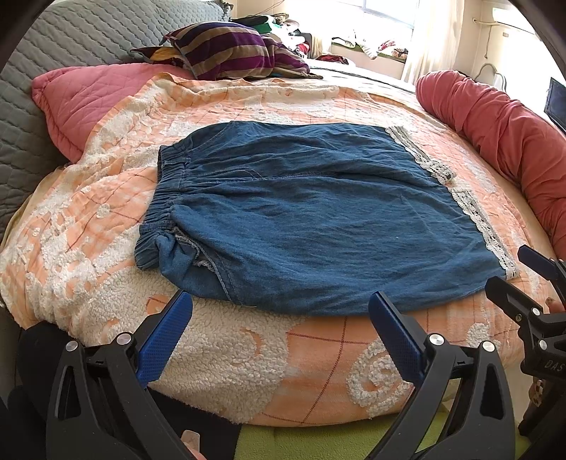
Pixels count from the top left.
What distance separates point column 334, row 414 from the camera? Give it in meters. 0.119 m.
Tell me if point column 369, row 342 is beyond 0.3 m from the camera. No.
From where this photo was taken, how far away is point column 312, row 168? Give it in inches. 10.5 in.
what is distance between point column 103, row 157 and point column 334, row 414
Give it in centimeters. 50.3 cm.
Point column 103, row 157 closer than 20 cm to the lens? No.
